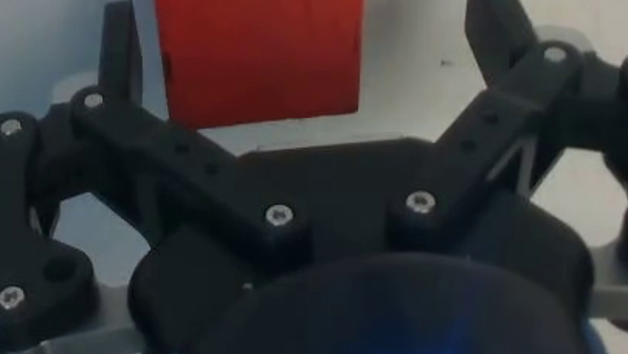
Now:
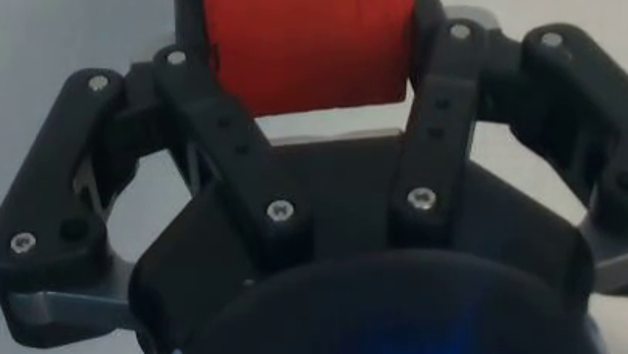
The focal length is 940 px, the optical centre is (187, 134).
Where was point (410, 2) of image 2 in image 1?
moved
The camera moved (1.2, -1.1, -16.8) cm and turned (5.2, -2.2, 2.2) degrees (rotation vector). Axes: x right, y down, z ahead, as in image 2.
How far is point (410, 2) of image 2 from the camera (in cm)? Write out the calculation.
Same point in image 1: it moved, so can't triangulate
Estimated depth ≈ 19.4 cm
